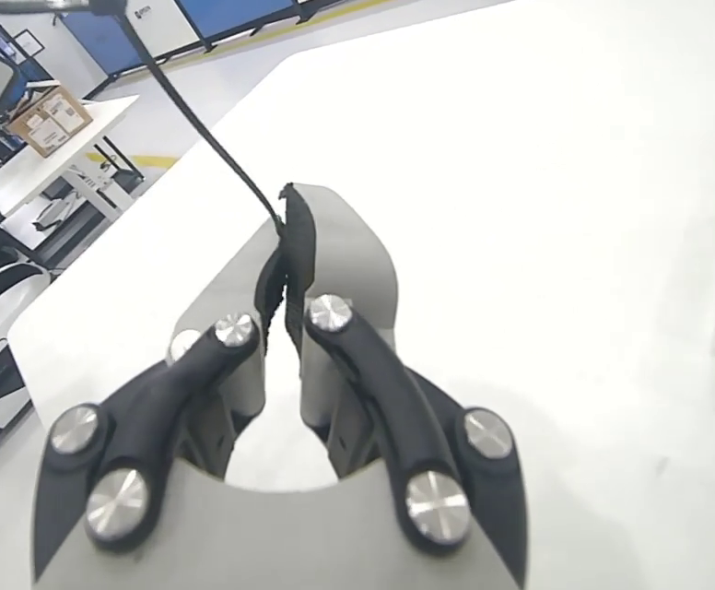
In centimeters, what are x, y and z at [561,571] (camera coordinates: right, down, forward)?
(6.7, 9.0, 17.1)

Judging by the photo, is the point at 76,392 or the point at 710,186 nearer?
the point at 710,186

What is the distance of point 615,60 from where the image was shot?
29.3 cm

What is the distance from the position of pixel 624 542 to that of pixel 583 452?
2.8 cm

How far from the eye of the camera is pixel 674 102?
9.91 inches

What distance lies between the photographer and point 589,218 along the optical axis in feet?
0.775

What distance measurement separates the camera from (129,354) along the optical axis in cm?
34.0

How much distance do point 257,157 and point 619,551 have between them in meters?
0.414

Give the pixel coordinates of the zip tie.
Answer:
(175, 94)

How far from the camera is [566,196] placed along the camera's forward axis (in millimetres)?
249

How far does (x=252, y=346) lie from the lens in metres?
0.081

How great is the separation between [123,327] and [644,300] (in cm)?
37.6

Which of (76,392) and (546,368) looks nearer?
(546,368)

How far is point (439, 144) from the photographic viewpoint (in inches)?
12.77

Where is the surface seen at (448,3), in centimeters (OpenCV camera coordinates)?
(45.2, -144.8, 184.0)

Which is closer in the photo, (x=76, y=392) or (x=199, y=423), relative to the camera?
(x=199, y=423)

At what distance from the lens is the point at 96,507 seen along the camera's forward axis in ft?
0.199
